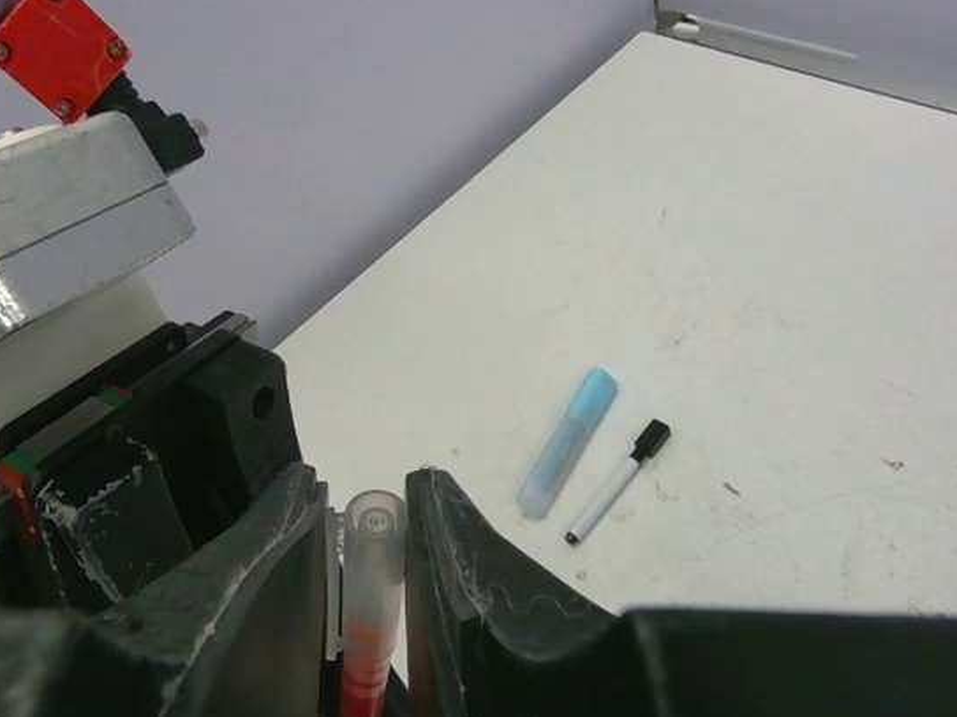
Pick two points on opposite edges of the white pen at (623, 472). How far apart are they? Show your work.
Real span ≈ 10.4 cm
Opposite edges: (566, 542), (663, 425)
Span in the image = sqrt((663 - 566)^2 + (542 - 425)^2) = 152 px
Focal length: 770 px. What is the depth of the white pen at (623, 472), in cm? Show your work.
Distance from the camera = focal length * real span / span in the image = 770 * 10.4 / 152 = 52.7 cm
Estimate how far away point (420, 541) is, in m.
0.104
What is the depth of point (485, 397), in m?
0.602
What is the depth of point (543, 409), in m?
0.575
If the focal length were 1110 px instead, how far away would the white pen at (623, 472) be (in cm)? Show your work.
Distance from the camera = focal length * real span / span in the image = 1110 * 10.4 / 152 = 75.9 cm
